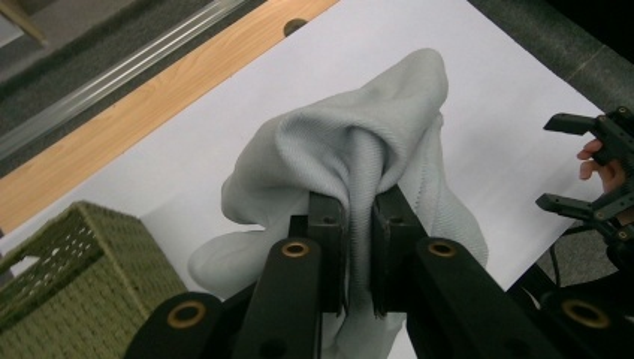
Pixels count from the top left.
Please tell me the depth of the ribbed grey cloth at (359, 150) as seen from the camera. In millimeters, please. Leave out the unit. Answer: 91
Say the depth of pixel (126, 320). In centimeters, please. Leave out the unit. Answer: 40.8
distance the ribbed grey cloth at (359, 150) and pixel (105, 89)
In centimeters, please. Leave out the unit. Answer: 139.4
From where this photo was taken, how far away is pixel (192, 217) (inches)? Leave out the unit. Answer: 17.7
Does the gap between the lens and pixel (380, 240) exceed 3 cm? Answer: Yes
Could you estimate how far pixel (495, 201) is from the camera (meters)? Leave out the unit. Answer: 0.452
